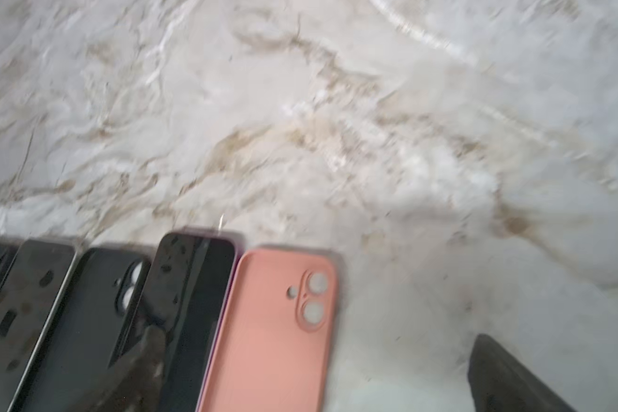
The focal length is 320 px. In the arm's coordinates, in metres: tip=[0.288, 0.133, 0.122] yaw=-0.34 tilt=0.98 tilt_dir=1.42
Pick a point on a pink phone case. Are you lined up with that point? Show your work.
Pink phone case: at (259, 404)
Going straight down, the gripper lands at: (363, 351)
Error right in the picture ≈ -0.067 m
Error up in the picture ≈ -0.027 m
Picture right, in the arm's axes = (cos(yaw), sin(yaw)) = (cos(-0.34), sin(-0.34)) = (0.943, -0.333)
Picture up, in the arm's axes = (-sin(yaw), cos(yaw)) = (0.333, 0.943)
Move = error right · picture right + error up · picture up = -0.067 · (0.943, -0.333) + (-0.027) · (0.333, 0.943) = (-0.072, -0.003) m
New position = tip + move = (0.288, 0.133) + (-0.072, -0.003) = (0.216, 0.130) m
Distance to move = √((-0.072)² + (-0.003)²) = 0.072 m
Lined up (within 0.02 m)? 0.072 ≥ 0.02, so no
